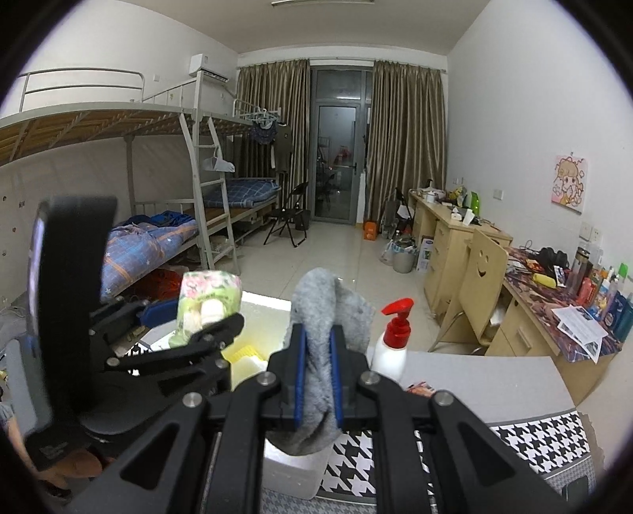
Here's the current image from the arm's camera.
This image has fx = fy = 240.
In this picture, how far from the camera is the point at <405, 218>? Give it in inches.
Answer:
110.6 inches
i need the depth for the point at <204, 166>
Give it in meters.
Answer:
1.731 meters
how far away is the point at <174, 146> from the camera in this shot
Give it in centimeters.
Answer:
229.0 centimeters
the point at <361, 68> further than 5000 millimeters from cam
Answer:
no
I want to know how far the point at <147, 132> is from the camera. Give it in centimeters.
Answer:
168.6 centimeters
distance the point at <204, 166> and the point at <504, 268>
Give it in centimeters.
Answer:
211.3 centimeters
